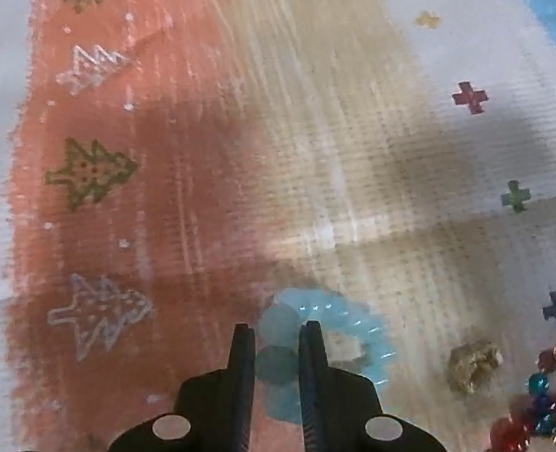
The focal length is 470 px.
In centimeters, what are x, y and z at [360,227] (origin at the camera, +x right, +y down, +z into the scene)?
(3.4, 0.1, 19.5)

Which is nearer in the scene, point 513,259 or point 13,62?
point 513,259

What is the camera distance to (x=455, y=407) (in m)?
0.165

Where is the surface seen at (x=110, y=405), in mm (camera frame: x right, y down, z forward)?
(-63, 68, 161)

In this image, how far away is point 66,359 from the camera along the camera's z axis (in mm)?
167

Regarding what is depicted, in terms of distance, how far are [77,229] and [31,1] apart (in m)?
0.174

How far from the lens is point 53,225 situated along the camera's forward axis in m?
0.191

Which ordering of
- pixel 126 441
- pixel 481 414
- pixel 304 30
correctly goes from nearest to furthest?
pixel 126 441, pixel 481 414, pixel 304 30

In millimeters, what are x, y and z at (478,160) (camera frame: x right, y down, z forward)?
(94, -31, 207)

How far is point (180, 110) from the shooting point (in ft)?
0.712

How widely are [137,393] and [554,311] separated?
0.175 meters

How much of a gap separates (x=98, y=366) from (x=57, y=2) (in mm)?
222

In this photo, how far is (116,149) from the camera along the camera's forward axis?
20.8 cm

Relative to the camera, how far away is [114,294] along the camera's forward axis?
180mm

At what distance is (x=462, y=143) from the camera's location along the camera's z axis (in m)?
0.211

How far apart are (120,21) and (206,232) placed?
14.3 centimetres

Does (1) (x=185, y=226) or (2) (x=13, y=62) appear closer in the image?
(1) (x=185, y=226)

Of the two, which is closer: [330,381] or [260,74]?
[330,381]

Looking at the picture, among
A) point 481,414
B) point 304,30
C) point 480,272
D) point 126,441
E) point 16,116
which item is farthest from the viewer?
point 304,30

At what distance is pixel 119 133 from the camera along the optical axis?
21.1 cm

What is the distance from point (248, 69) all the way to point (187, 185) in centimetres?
7.1

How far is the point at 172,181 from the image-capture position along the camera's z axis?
0.202m

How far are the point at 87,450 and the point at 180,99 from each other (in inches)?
6.37
